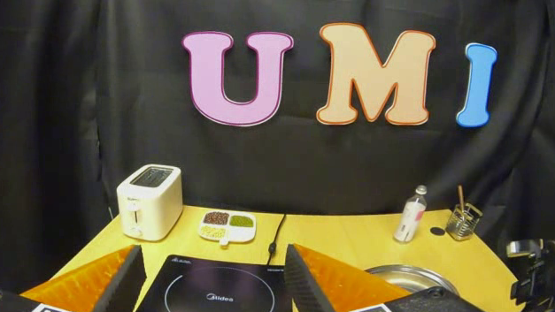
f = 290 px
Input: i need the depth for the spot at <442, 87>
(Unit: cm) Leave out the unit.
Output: 70.0
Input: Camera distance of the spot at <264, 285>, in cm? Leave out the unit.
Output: 47.3
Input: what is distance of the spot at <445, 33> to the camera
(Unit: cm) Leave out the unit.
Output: 64.6
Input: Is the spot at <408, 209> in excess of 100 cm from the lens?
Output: no
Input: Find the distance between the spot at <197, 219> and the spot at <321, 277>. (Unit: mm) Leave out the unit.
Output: 683
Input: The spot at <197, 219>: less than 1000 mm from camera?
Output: yes
